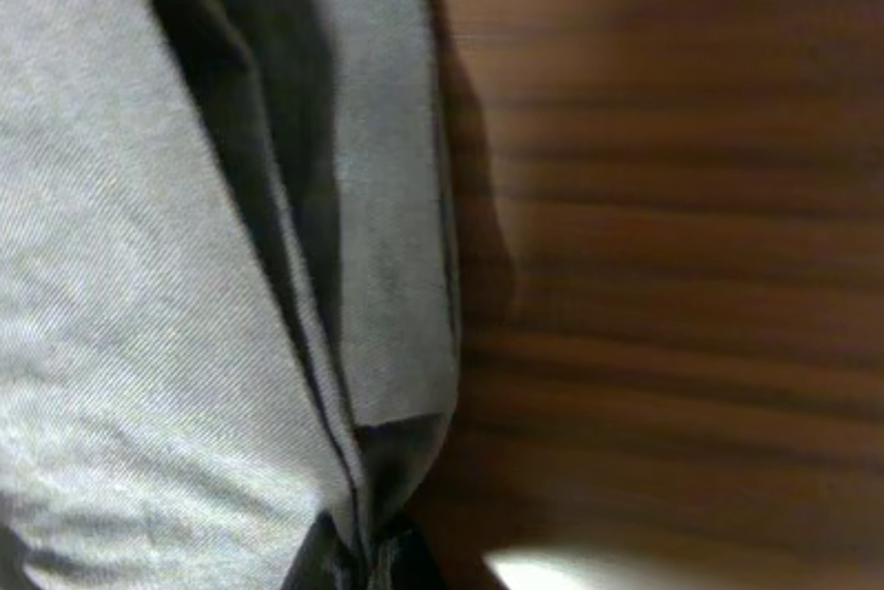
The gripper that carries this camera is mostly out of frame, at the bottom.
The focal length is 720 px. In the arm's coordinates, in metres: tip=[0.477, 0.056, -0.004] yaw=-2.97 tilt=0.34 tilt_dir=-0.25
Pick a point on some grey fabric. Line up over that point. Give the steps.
Grey fabric: at (368, 362)
Going straight down, the gripper lands at: (372, 551)
Gap right in the picture ≈ 0.000 m
Gap up in the picture ≈ 0.028 m
Picture right, in the arm's axes = (cos(yaw), sin(yaw)) = (cos(-2.97), sin(-2.97)) = (-0.985, -0.171)
Picture up, in the arm's axes = (-sin(yaw), cos(yaw)) = (0.171, -0.985)
Move = gap right · picture right + gap up · picture up = 0.000 · (-0.985, -0.171) + 0.028 · (0.171, -0.985) = (0.005, -0.028) m
Target = tip + move = (0.477, 0.056) + (0.005, -0.028) = (0.482, 0.028) m
Distance to move = √(0.005² + (-0.028)²) = 0.028 m
Lined up already (within 0.02 m)? 0.028 ≥ 0.02, so no
